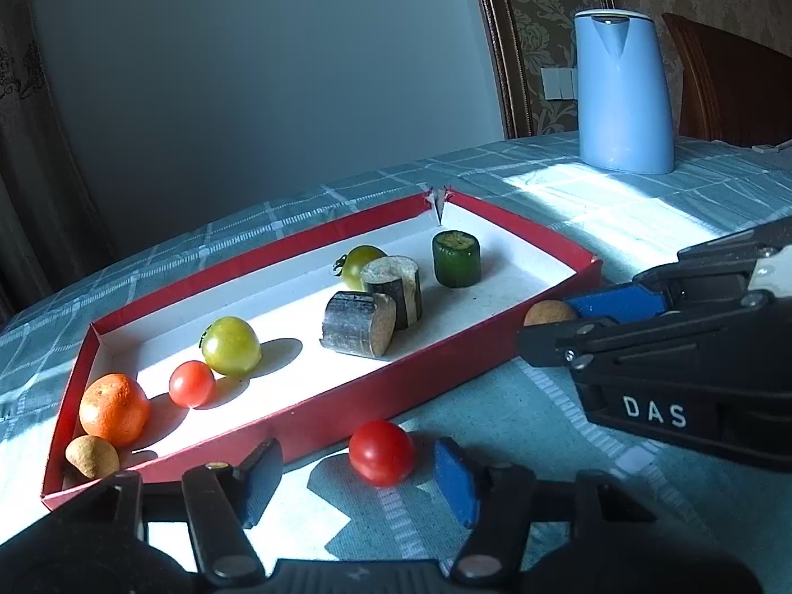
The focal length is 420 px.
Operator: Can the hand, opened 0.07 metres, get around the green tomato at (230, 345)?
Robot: yes
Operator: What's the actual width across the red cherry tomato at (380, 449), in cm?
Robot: about 2.7 centimetres
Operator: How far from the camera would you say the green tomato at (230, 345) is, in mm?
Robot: about 226 millimetres
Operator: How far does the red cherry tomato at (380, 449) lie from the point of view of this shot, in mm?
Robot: about 156 millimetres
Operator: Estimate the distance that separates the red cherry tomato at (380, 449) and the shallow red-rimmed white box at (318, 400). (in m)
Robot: about 0.031 metres
